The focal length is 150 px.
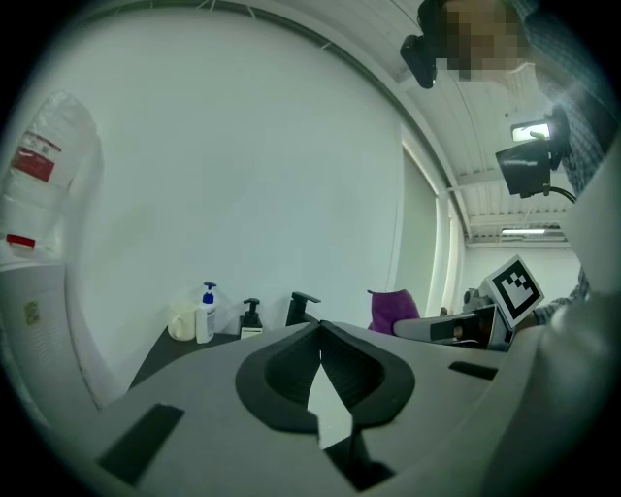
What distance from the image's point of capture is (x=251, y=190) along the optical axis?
461 millimetres

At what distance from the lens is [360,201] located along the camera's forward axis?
0.730m

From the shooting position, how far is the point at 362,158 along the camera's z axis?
748 millimetres

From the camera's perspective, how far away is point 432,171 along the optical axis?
1594 millimetres

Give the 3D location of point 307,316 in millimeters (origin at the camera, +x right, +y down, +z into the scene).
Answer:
(-18, 222, 449)

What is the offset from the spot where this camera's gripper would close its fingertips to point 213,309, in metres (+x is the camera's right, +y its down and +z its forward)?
(-0.299, 0.126, 0.258)

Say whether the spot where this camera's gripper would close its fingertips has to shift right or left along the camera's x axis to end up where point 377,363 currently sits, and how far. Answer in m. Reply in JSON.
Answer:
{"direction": "right", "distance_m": 0.019}

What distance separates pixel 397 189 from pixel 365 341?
45.72 inches

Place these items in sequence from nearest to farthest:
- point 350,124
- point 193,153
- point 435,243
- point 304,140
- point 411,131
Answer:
point 193,153
point 304,140
point 350,124
point 411,131
point 435,243

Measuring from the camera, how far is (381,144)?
0.870 meters

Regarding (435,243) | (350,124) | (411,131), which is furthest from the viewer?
(435,243)

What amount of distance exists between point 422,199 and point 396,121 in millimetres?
1003

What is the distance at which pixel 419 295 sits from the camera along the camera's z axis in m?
1.532

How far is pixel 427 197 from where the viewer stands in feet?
5.611

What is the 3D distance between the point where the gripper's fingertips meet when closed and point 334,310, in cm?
58.9

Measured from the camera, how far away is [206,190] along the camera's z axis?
0.387 meters

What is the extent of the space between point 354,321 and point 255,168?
0.839 meters

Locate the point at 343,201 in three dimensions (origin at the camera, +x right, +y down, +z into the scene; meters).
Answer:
(0.149, -0.225, 0.669)

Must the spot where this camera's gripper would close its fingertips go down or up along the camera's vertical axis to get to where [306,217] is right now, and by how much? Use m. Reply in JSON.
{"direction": "up", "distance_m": 0.174}

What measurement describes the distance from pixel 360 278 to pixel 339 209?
365 mm

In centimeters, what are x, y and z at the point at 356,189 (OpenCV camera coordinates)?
(22.9, -30.7, 71.6)

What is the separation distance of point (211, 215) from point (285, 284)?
34.8 centimetres

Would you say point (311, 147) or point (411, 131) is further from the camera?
point (411, 131)

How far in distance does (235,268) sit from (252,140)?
1.543ft

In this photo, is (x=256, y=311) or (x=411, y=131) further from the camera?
(x=411, y=131)

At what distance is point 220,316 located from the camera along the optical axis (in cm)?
41.4
